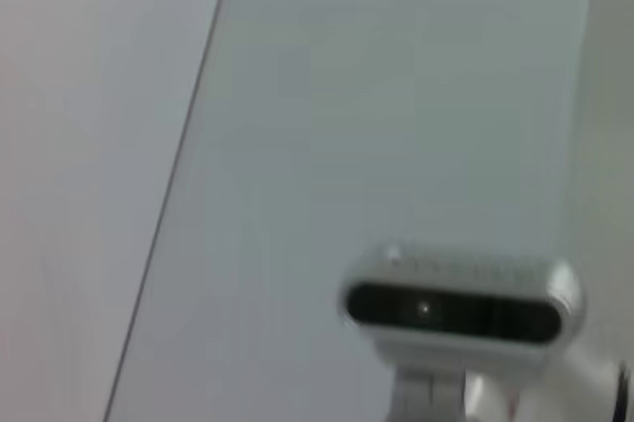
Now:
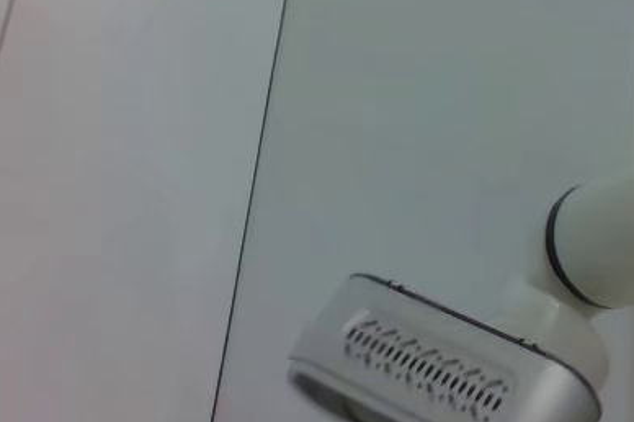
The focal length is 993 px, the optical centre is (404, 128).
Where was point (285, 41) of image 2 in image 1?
[215, 42]
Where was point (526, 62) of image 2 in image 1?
[462, 90]
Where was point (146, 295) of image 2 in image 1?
[45, 300]
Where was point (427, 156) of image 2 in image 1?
[353, 175]
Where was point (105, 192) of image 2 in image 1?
[13, 188]
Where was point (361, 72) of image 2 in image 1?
[293, 82]
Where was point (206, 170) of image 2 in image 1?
[122, 171]
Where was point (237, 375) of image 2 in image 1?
[132, 387]
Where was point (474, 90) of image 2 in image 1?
[407, 113]
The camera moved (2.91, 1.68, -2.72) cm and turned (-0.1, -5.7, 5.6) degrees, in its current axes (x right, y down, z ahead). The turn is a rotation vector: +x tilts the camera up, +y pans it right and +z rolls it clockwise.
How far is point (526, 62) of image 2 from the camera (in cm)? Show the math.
In image 1: (462, 90)
Lens distortion: small
Corrected for the turn = (462, 90) rotated by (0.1, 5.7, -5.6) degrees = (558, 77)
Shift in x = 558 - 526 = 32 px
Pixels from centre = 558 - 404 = 154 px
Depth = (focal length · move right - pixels from centre · move ahead) / shift = (993 · 2.91 - 154 · (-2.72)) / 32 = (2889.63 - (-418.88)) / 32 = 3308.51 / 32 = 103.4 cm
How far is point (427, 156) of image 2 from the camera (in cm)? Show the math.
In image 1: (353, 175)
Lens distortion: small
Corrected for the turn = (353, 175) rotated by (0.1, 5.7, -5.6) degrees = (456, 173)
Shift in x = 456 - 427 = 29 px
Pixels from centre = 456 - 404 = 52 px
Depth = (focal length · move right - pixels from centre · move ahead) / shift = (993 · 2.91 - 52 · (-2.72)) / 29 = (2889.63 - (-141.44)) / 29 = 3031.07 / 29 = 104.5 cm
